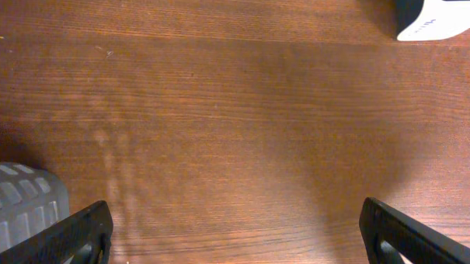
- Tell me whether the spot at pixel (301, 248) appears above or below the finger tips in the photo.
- Below
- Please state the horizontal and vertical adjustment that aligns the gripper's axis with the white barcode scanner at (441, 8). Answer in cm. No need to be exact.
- Right by 24 centimeters, up by 7 centimeters
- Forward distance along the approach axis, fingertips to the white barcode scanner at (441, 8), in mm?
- 248 millimeters
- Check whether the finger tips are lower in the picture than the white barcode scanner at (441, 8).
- Yes
